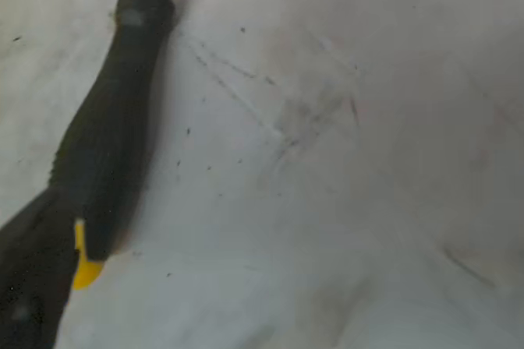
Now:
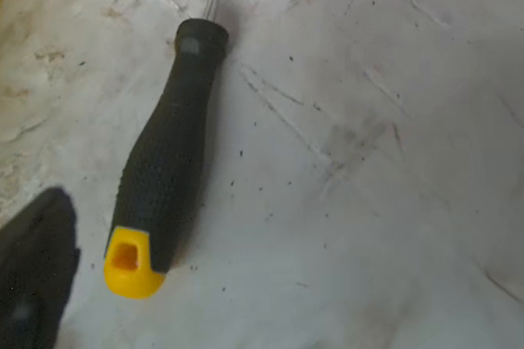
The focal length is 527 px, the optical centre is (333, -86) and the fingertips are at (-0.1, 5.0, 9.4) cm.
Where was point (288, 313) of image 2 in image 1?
[237, 298]
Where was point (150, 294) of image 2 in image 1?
[89, 283]
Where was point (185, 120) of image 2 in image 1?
[125, 98]
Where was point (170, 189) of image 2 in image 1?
[109, 172]
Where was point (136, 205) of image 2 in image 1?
[72, 190]
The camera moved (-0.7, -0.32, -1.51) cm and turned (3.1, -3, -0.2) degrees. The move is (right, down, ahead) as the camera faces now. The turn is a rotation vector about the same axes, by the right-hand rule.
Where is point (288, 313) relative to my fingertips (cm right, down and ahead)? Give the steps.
In image 1: (237, 298)
Lens distortion: small
Without the rotation = (237, 298) rotated by (-3.1, 3, 0.2) degrees = (260, 340)
Parallax in x = 260 − 288 = -28 px
Pixels from centre = 260 − 333 = -73 px
Depth = (focal length × move right − pixels from centre × move ahead) / parallax = (527 × (-0.7) − (-73) × (-1.51)) / (-28) = (-368.9 − 110.23) / (-28) = -479.13 / (-28) = 17.1 cm
Right of the camera ≈ -1.4 cm
Down from the camera ≈ 12.2 cm
Offset = (right, down, depth) − fingertips = (-1.4, 12.2, 17.1) − (-0.1, 5.0, 9.4) = (-1.3, 7.2, 7.7) cm
Between the fingers? no
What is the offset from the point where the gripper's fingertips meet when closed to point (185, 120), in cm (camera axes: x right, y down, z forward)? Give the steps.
In image 1: (125, 98)
Lens distortion: small
Without the rotation = (125, 98) rotated by (-3.1, 3, 0.2) degrees = (152, 126)
Parallax in x = 152 − 185 = -33 px
Pixels from centre = 152 − 333 = -181 px
Depth = (focal length × move right − pixels from centre × move ahead) / parallax = (527 × (-0.7) − (-181) × (-1.51)) / (-33) = (-368.9 − 273.31) / (-33) = -642.21 / (-33) = 19.5 cm
Right of the camera ≈ -5.5 cm
Down from the camera ≈ 7.2 cm
Offset = (right, down, depth) − fingertips = (-5.5, 7.2, 19.5) − (-0.1, 5.0, 9.4) = (-5.4, 2.2, 10.1) cm
Between the fingers? no
